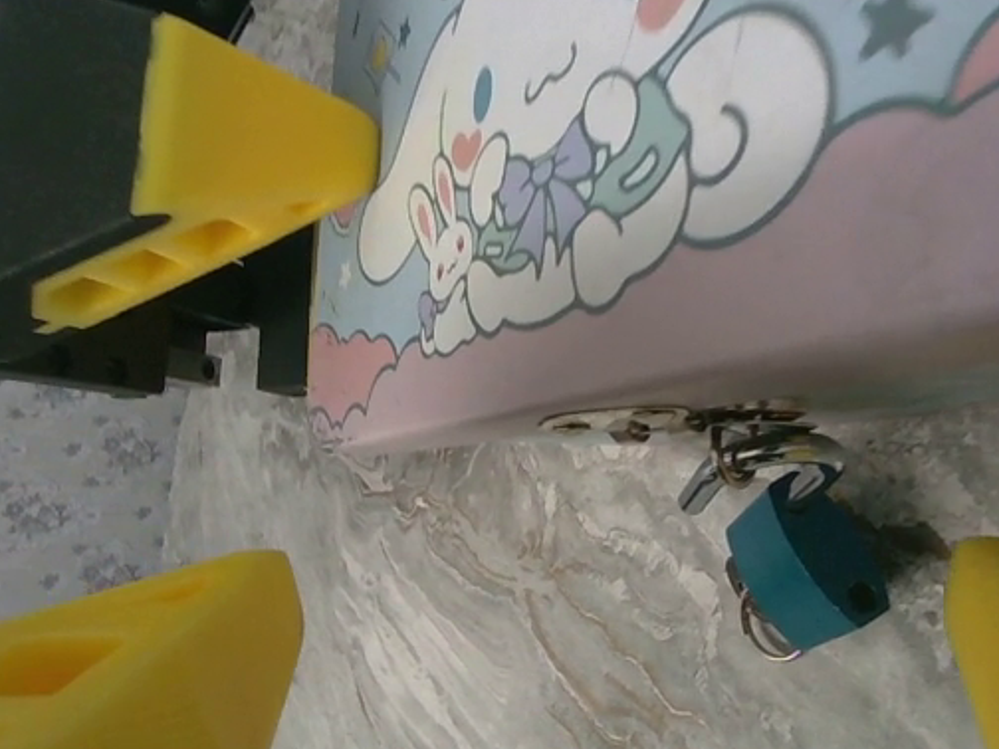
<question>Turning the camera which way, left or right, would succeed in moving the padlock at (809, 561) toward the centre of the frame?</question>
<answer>Right.</answer>
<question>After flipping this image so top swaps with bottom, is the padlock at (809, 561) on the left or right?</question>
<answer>Right.</answer>
